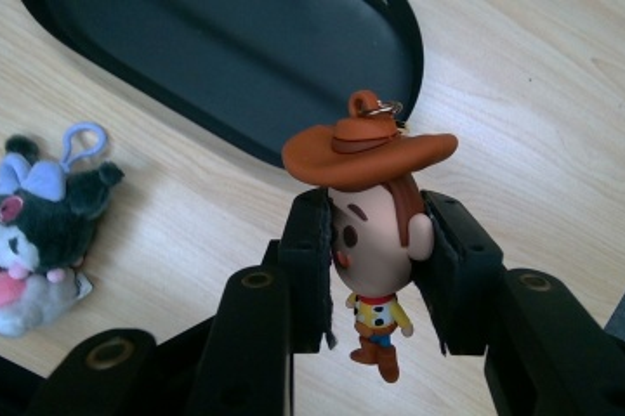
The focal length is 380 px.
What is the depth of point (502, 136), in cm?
29.3
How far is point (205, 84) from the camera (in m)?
0.280
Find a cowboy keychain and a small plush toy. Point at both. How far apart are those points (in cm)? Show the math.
Cowboy keychain: pixel (355, 158), depth: about 8.6 cm
Small plush toy: pixel (44, 208), depth: about 23.7 cm
Gap in the image plane: about 19.2 cm
Depth gap = 23.7 - 8.6 = 15.1 cm
Total distance = sqrt(gap in the image plane^2 + depth gap^2) = sqrt(19.2^2 + 15.1^2) = 24.4 cm
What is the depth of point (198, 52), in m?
0.278
